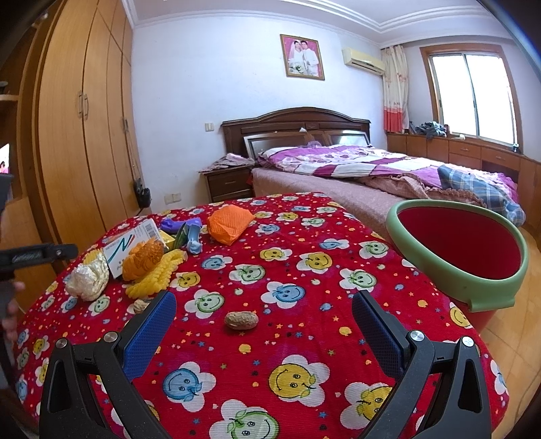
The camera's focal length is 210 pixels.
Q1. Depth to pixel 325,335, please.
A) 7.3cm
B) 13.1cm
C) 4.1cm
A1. B) 13.1cm

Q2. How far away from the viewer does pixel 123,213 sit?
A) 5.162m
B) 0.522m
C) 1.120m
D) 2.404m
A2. C) 1.120m

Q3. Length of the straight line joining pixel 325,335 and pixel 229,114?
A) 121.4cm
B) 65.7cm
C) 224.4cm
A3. C) 224.4cm

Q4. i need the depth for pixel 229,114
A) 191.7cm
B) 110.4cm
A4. A) 191.7cm

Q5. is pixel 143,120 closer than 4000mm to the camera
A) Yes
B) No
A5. A) Yes

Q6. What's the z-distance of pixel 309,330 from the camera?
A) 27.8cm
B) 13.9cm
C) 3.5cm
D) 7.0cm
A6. B) 13.9cm

